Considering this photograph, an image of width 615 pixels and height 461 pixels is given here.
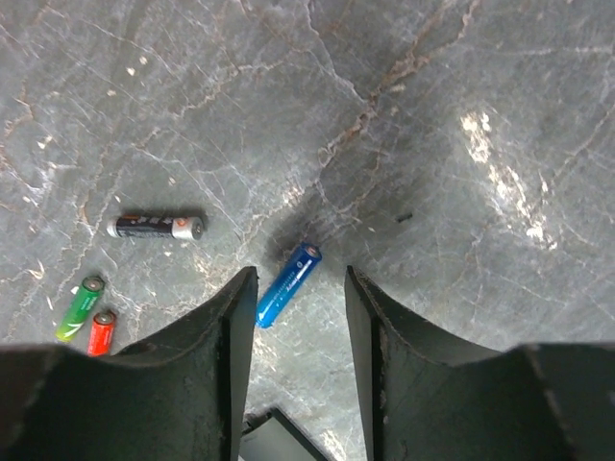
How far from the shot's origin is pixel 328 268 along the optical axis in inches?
6.07

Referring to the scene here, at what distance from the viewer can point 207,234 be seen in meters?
0.163

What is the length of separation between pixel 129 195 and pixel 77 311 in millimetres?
68

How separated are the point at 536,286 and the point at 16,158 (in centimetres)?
23.0

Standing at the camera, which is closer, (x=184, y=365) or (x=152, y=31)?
(x=184, y=365)

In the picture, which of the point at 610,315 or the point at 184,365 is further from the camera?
the point at 610,315

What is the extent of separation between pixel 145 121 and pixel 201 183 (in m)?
0.034

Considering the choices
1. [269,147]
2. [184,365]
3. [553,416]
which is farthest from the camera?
[269,147]

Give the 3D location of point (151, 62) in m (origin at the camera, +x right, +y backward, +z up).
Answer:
(-0.059, -0.143, 0.065)

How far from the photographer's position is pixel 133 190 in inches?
6.48

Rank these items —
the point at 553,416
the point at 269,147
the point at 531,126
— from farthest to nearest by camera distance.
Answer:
the point at 269,147
the point at 531,126
the point at 553,416

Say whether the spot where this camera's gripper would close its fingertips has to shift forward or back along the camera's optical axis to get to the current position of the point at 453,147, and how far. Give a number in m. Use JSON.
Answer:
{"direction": "back", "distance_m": 0.022}

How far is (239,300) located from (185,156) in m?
0.073

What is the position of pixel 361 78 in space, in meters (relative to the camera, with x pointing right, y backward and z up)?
(0.019, -0.127, 0.052)

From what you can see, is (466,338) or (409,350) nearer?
(409,350)

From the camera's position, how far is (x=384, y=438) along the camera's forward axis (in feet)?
0.268

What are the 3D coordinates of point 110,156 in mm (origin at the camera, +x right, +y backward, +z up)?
(-85, -162, 33)

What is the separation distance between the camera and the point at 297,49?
0.423ft

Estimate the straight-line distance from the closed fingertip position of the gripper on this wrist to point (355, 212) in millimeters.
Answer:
33

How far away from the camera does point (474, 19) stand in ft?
0.373

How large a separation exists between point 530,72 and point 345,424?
0.540 ft

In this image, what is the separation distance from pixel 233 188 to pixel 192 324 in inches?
2.86

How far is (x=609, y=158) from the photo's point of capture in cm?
11.7

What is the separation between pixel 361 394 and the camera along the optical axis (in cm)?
11.2

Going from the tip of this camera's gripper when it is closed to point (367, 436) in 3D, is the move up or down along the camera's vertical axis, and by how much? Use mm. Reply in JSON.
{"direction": "down", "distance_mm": 40}

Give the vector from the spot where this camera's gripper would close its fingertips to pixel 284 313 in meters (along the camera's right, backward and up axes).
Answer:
(-0.007, -0.018, -0.018)

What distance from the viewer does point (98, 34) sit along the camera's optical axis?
14.4cm
